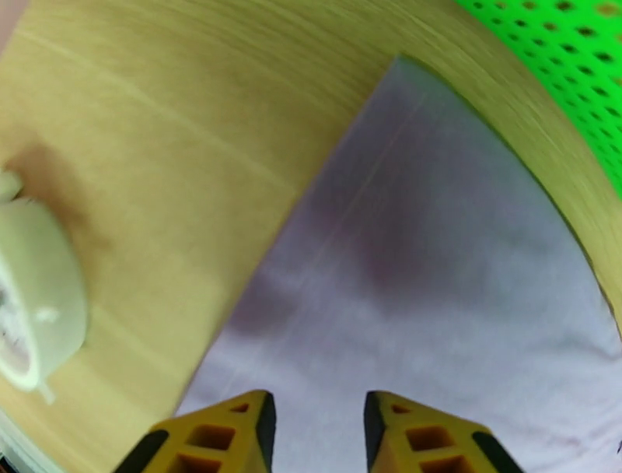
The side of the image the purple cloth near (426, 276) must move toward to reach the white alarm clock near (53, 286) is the left.
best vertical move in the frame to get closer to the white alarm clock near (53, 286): up
